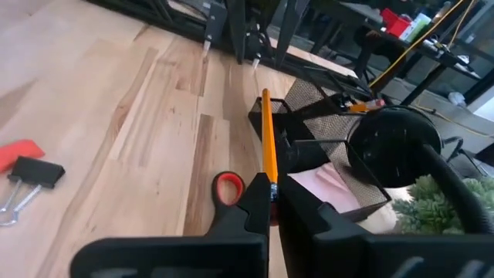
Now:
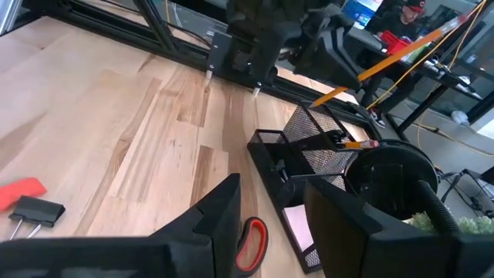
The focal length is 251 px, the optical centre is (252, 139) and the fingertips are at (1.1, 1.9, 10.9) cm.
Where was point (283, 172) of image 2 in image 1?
[286, 140]
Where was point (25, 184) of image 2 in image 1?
[22, 146]
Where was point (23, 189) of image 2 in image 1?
[20, 150]
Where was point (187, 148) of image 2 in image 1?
[187, 116]
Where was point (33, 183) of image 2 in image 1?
[30, 145]
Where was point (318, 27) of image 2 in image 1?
out of view
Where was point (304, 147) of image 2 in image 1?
[307, 114]
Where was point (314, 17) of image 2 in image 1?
out of view
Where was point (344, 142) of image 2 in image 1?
[349, 105]
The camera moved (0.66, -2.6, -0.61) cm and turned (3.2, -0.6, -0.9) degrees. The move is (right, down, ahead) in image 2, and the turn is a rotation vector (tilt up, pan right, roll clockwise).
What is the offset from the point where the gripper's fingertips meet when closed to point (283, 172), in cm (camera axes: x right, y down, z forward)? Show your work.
In image 1: (286, 140)
Lens distortion: small
With the camera's turn undone = (286, 140) rotated by (-3.2, 0.6, 0.9) degrees = (289, 155)
Shift in y = 155 - 172 = -17 px
Pixels from centre = 155 - 139 = 16 px
Depth = (focal length × move down - pixels from centre × move ahead) / shift = (251 × (-2.6) - 16 × (-0.61)) / (-17) = (-652.6 - (-9.76)) / (-17) = -642.84 / (-17) = 37.8 cm
Right of the camera = (x - centre x) × depth / focal length = (283 - 252) × 37.8 / 251 = 4.7 cm
Down from the camera = (y - centre y) × depth / focal length = (172 - 139) × 37.8 / 251 = 5.0 cm
Offset = (right, down, depth) - fingertips = (4.7, 5.0, 37.8) - (1.1, 1.9, 10.9) = (3.6, 3.1, 26.9) cm
Would the fingertips close on that exact spot? no
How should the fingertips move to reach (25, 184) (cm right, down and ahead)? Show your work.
In image 1: (22, 146)
Lens distortion: small
With the camera's turn undone = (22, 146) rotated by (-3.2, 0.6, 0.9) degrees = (26, 156)
Shift in y = 156 - 184 = -28 px
Pixels from centre = 156 - 139 = 17 px
Depth = (focal length × move down - pixels from centre × move ahead) / shift = (251 × (-2.6) - 17 × (-0.61)) / (-28) = (-652.6 - (-10.37)) / (-28) = -642.23 / (-28) = 22.9 cm
Right of the camera ≈ -21.0 cm
Down from the camera ≈ 4.3 cm
Offset = (right, down, depth) - fingertips = (-21.0, 4.3, 22.9) - (1.1, 1.9, 10.9) = (-22.1, 2.4, 12.0) cm
Would the fingertips close on that exact spot? no
